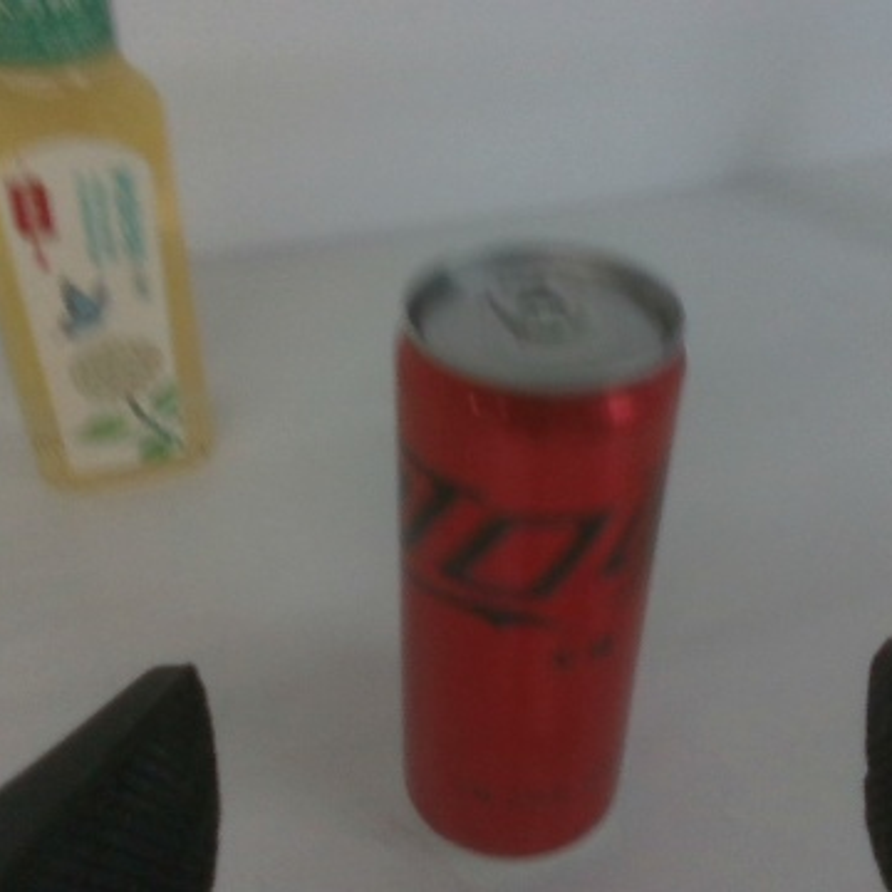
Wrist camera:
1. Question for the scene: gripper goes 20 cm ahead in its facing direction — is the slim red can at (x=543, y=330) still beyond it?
No
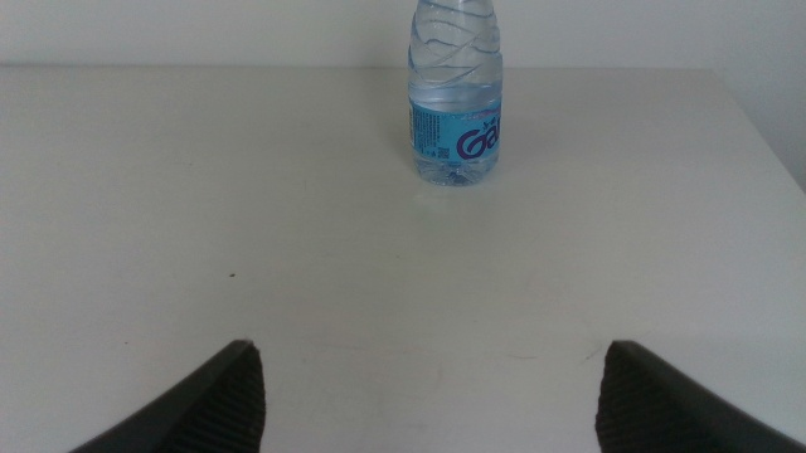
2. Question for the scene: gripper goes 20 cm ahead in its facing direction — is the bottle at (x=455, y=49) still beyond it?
Yes
